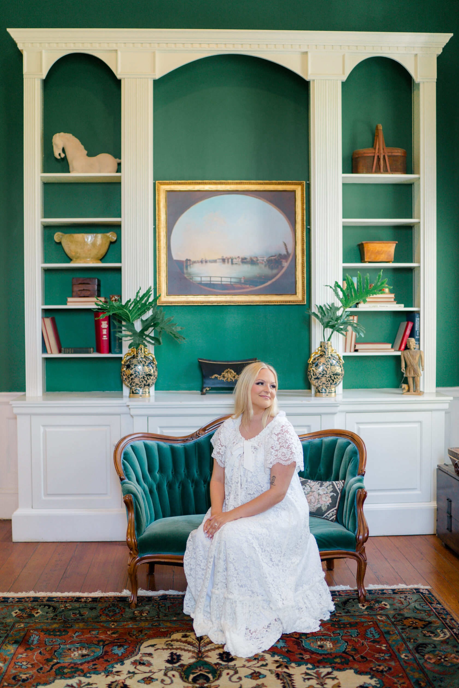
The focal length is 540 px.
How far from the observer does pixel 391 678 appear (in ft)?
7.20

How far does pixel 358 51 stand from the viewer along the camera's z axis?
3978 millimetres

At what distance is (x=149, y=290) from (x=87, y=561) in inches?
72.7

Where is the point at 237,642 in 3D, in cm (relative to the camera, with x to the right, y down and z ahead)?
(4, 130, 233)

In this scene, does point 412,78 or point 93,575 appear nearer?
point 93,575

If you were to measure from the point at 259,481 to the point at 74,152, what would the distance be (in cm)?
286

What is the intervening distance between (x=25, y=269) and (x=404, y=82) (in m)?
3.28

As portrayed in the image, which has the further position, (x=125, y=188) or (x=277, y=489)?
(x=125, y=188)

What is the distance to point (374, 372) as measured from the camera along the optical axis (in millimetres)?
4314

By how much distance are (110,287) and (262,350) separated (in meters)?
1.29

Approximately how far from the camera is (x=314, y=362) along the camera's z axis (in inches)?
154

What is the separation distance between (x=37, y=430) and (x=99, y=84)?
2.66m

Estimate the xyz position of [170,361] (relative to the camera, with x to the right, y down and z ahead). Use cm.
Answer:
(-47, 14, 422)

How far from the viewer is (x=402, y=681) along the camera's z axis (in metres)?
2.17

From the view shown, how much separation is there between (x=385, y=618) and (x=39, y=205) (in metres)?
3.49

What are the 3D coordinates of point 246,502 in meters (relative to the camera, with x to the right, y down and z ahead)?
(0.08, 0.78, 2.64)

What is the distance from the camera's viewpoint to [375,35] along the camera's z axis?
156 inches

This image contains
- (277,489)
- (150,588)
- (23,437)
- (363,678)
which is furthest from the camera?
(23,437)

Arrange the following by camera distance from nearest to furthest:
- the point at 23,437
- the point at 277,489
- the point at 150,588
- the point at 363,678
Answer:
1. the point at 363,678
2. the point at 277,489
3. the point at 150,588
4. the point at 23,437

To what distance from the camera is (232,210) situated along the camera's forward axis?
13.7 ft

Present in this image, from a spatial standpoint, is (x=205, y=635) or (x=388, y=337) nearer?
(x=205, y=635)

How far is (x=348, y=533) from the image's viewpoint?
282 cm

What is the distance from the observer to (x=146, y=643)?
2.47 m
